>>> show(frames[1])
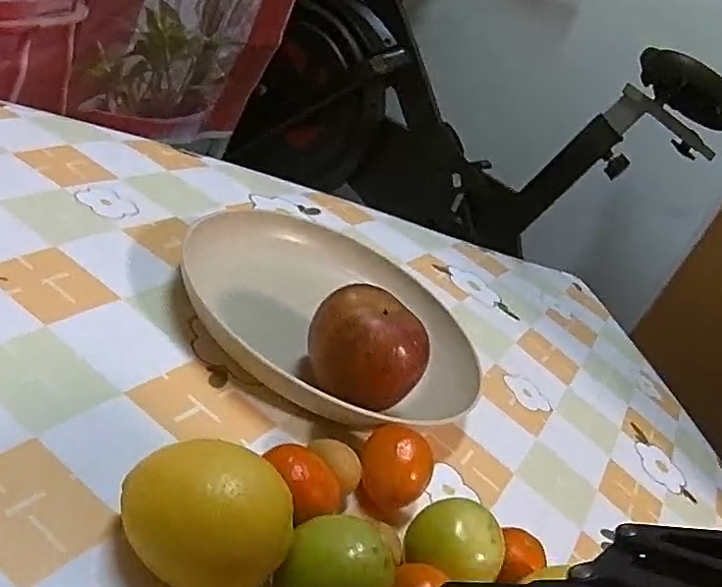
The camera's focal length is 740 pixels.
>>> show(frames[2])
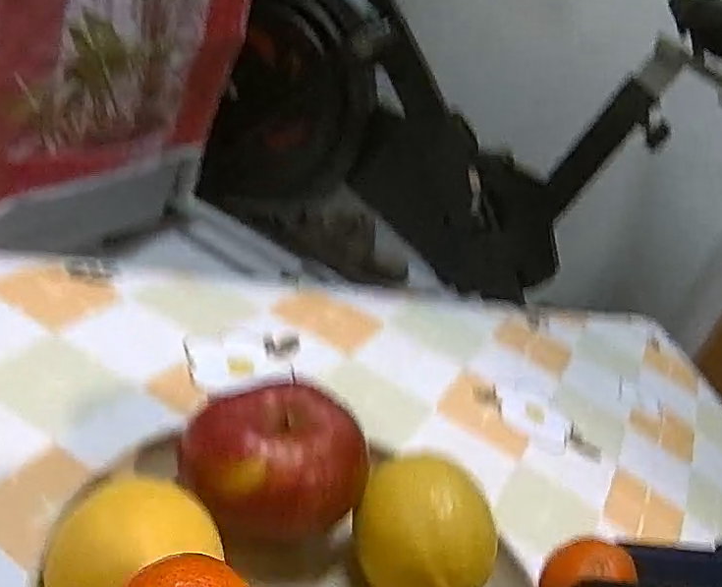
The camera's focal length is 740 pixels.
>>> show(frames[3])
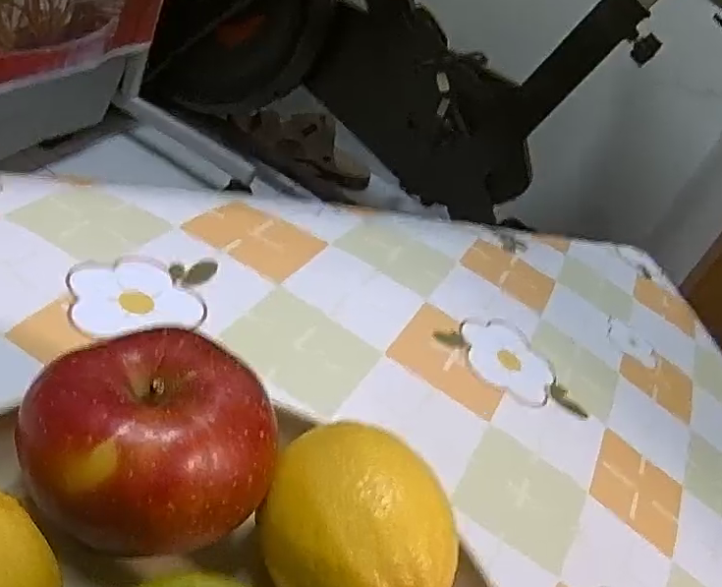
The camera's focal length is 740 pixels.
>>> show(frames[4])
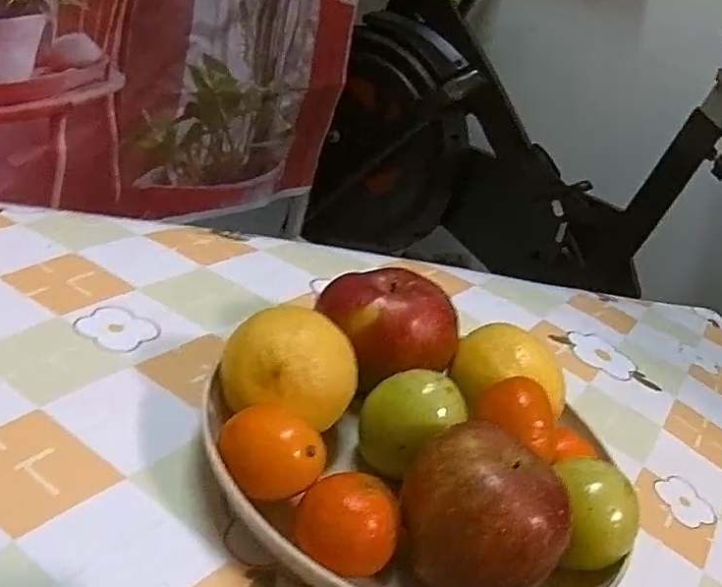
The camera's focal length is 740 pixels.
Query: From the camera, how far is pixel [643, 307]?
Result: Approximately 2.1 feet.
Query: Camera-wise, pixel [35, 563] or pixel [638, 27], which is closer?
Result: Pixel [35, 563].
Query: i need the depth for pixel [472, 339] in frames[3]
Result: Approximately 1.2 feet.
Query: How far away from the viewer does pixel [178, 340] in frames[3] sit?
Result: Approximately 0.6 feet.
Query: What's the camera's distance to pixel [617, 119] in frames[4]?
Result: Approximately 4.7 feet.
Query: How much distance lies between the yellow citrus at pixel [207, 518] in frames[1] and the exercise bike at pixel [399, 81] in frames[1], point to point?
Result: Approximately 4.4 feet.
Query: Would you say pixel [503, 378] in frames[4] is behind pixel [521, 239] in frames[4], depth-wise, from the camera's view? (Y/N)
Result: N.
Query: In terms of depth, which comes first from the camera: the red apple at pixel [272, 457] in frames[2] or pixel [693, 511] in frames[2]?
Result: The red apple at pixel [272, 457] in frames[2].
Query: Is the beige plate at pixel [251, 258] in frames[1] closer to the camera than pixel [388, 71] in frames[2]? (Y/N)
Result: Y.
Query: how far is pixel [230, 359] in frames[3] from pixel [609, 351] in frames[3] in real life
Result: Approximately 0.9 feet.
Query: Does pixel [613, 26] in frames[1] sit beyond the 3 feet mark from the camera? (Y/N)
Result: Y.
